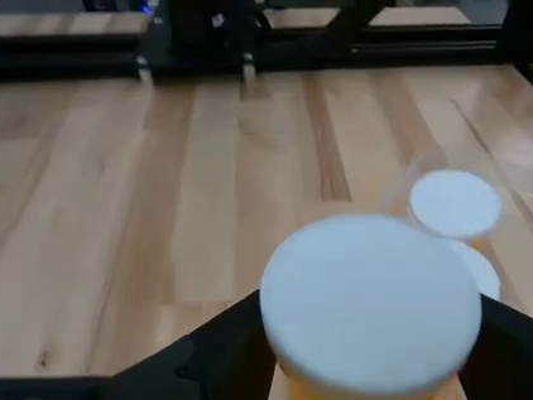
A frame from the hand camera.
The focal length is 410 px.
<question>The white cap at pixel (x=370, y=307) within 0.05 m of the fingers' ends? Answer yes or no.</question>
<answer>yes</answer>
